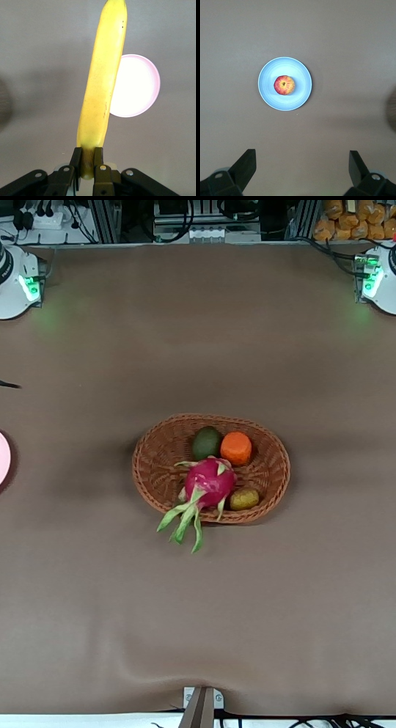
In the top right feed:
Question: Along the gripper's pointing direction, how far is the fingertip plane from the blue plate located at (x=301, y=96) in inches? Roughly is fine. Reply in plain English.
Answer: The blue plate located at (x=301, y=96) lies ahead of the gripper tips, along the gripper axis, by 17 inches.

Question: my fingertips and the apple located at (x=283, y=85): how far apart in inches? Roughly is fine. Reply in plain English.
Answer: The distance from the fingertips to the apple located at (x=283, y=85) is 16 inches.

Question: Is the arm lined up on the blue plate located at (x=301, y=96), give or take 1.2 inches?
Answer: No

